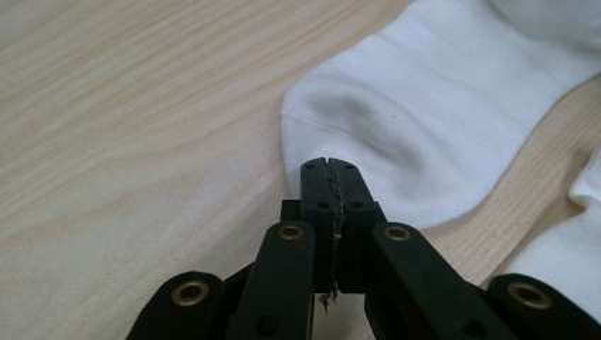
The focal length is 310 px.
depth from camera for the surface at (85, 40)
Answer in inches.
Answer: about 5.6 inches
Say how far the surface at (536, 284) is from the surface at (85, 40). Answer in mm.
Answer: about 188 millimetres
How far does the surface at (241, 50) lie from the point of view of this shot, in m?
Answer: about 0.144 metres
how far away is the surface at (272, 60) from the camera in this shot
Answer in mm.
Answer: about 142 millimetres
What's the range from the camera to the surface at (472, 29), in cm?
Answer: about 15.6 centimetres
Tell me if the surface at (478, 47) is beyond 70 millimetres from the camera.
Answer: yep
